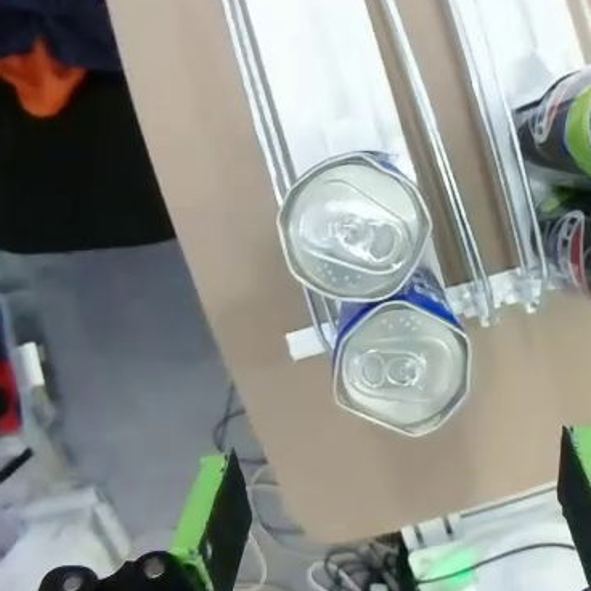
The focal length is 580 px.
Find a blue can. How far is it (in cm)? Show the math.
Location: (402, 355)
Opposite edges: (334, 393), (464, 330)
Apparent size = sqrt((464 - 334)^2 + (393 - 330)^2) = 144 px
Actual size ≈ 5.2 cm
Distance = focal length * actual size / apparent size = 580 * 5.2 / 144 = 20.9 cm
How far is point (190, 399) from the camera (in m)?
1.313
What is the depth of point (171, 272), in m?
1.261
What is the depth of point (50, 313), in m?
1.283
